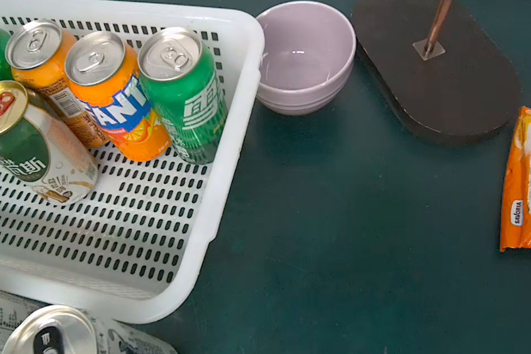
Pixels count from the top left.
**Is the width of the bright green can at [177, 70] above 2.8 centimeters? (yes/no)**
Yes

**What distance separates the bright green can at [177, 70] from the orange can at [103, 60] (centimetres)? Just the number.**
6.9

